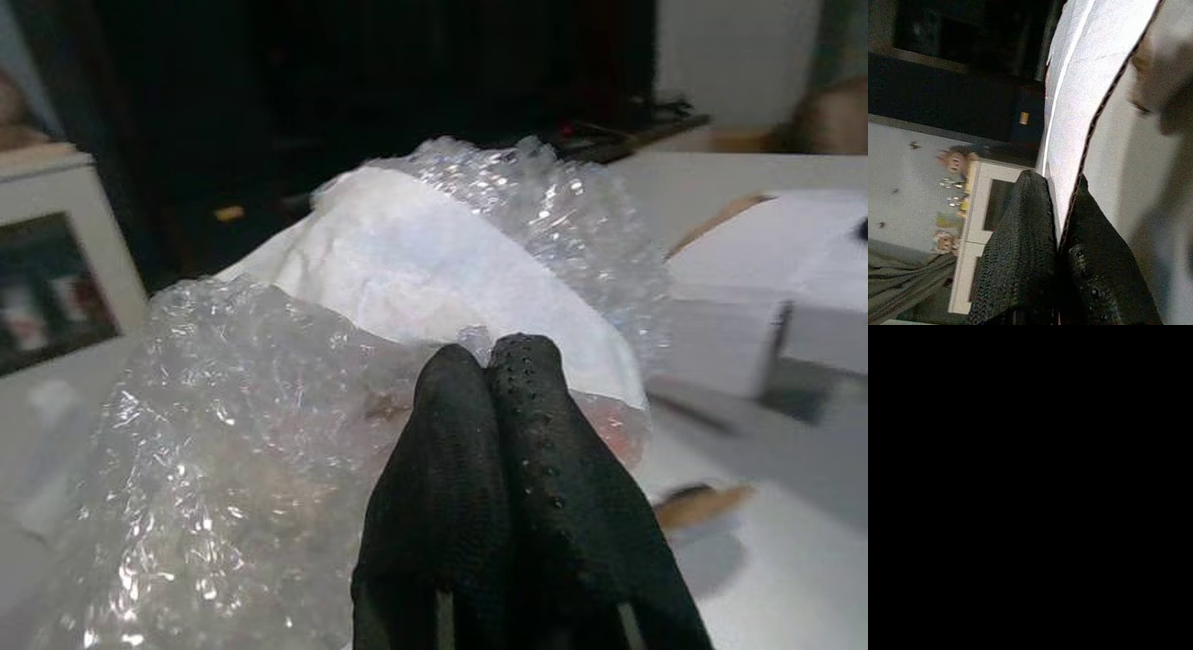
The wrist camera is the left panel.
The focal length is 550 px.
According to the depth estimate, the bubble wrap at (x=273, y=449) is 10.8 cm from the camera.
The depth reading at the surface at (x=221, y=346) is 11.1 cm.
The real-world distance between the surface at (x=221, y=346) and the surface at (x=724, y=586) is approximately 22.8 cm.
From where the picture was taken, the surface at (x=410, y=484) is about 6.4 cm away.
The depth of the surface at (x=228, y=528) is 10.6 cm.
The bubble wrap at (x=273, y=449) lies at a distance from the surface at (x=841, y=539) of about 25.8 cm.
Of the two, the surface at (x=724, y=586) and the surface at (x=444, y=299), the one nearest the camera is the surface at (x=444, y=299).
